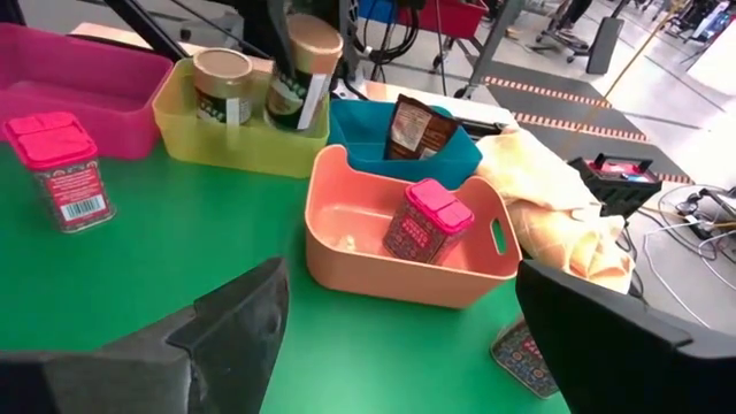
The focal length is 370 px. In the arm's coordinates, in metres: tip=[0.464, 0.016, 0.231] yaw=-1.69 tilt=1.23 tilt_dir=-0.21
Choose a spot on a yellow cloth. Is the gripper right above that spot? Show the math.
Yellow cloth: pixel (566, 235)
Where the gripper would land: below the image
Error right in the image ~ 0.269 m
Error up in the image ~ 0.245 m
Image right, in the arm's axes = (cos(yaw), sin(yaw)) = (cos(-1.69), sin(-1.69)) = (-0.119, -0.993)
Image up, in the arm's axes = (-sin(yaw), cos(yaw)) = (0.993, -0.119)
Move = error right * image right + error up * image up = 0.269 * (-0.119, -0.993) + 0.245 * (0.993, -0.119) = (0.211, -0.296) m
New position = tip + move = (0.464, 0.016) + (0.211, -0.296) = (0.675, -0.280) m
Distance to move = sqrt(0.211**2 + (-0.296)**2) = 0.364 m
Lined up (within 0.02 m)? 0.364 >= 0.02, so no
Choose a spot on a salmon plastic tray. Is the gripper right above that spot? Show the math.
Salmon plastic tray: pixel (353, 197)
Where the gripper would land: below the image
Error right in the image ~ 0.013 m
Error up in the image ~ 0.267 m
Image right, in the arm's axes = (cos(yaw), sin(yaw)) = (cos(-1.69), sin(-1.69)) = (-0.119, -0.993)
Image up, in the arm's axes = (-sin(yaw), cos(yaw)) = (0.993, -0.119)
Move = error right * image right + error up * image up = 0.013 * (-0.119, -0.993) + 0.267 * (0.993, -0.119) = (0.264, -0.045) m
New position = tip + move = (0.464, 0.016) + (0.264, -0.045) = (0.728, -0.029) m
Distance to move = sqrt(0.264**2 + (-0.045)**2) = 0.268 m
Lined up (within 0.02 m)? 0.268 >= 0.02, so no
